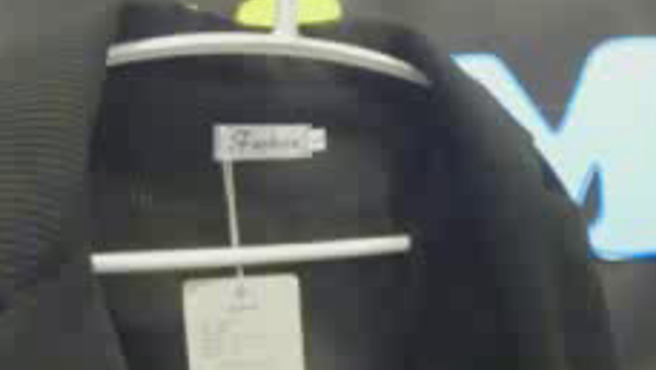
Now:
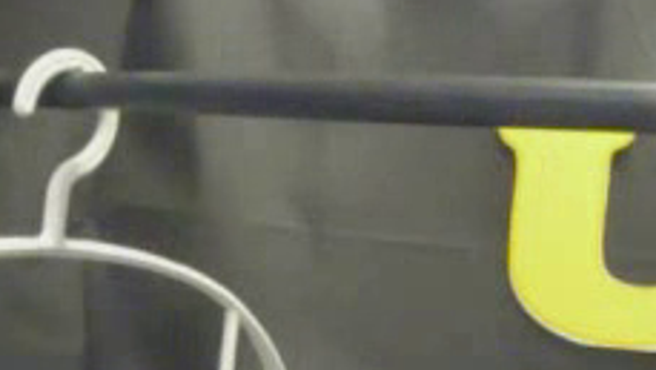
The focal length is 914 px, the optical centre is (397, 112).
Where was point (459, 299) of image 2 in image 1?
hidden
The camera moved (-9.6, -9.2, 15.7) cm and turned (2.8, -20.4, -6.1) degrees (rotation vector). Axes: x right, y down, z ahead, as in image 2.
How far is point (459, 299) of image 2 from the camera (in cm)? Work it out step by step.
Match in image 1: hidden, so can't triangulate
Estimated depth ≈ 95.5 cm
